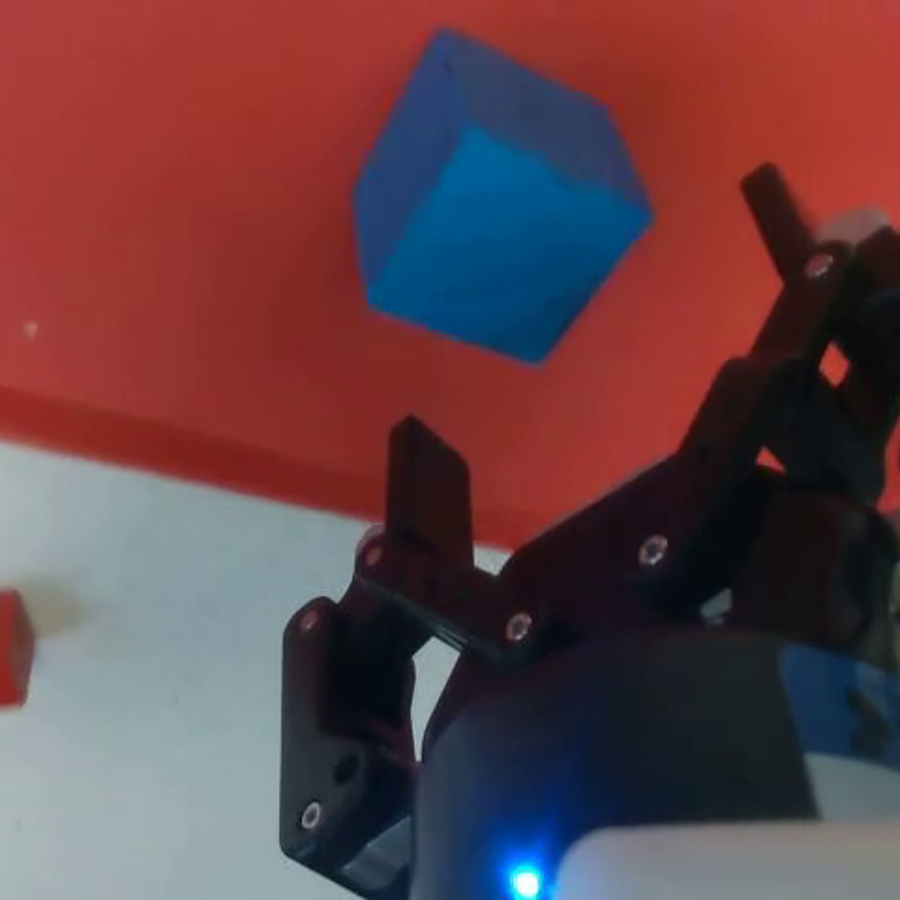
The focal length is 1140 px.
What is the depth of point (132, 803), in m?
0.498
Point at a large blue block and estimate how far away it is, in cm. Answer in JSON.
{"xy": [499, 195], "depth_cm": 23.2}
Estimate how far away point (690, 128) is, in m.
0.290
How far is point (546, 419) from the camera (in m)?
0.359
